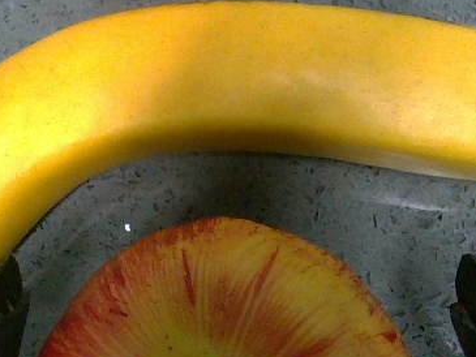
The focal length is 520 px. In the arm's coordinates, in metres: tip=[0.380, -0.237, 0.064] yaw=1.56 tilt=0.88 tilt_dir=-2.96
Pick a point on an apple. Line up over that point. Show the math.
Apple: at (222, 353)
Going straight down, the gripper lands at: (228, 263)
Gap right in the picture ≈ 0.002 m
Gap up in the picture ≈ -0.016 m
Picture right, in the arm's axes = (cos(yaw), sin(yaw)) = (cos(1.56), sin(1.56)) = (0.011, 1.000)
Picture up, in the arm's axes = (-sin(yaw), cos(yaw)) = (-1.000, 0.011)
Move = gap right * picture right + gap up * picture up = 0.002 * (0.011, 1.000) + (-0.016) * (-1.000, 0.011) = (0.016, 0.002) m
Goal = tip + move = (0.380, -0.237) + (0.016, 0.002) = (0.396, -0.235) m
Length of the move = sqrt(0.016^2 + 0.002^2) = 0.016 m
Lined up before the move (within 0.02 m)? 0.016 < 0.02, so yes
